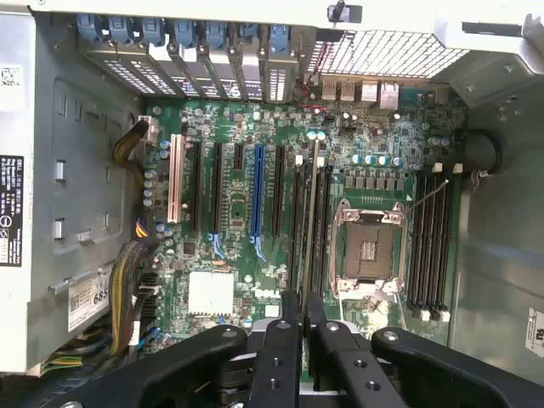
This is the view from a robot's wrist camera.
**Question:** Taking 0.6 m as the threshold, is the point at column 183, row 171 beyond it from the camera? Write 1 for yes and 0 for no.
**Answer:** 0

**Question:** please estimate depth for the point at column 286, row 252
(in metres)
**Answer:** 0.339 m

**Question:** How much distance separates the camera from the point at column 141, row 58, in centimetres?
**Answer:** 23.2 cm

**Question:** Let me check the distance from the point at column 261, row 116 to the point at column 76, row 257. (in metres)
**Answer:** 0.204 m

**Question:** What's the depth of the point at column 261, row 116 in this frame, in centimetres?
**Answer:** 33.1 cm

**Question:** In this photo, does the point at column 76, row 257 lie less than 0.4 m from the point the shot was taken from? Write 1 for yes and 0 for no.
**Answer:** 1

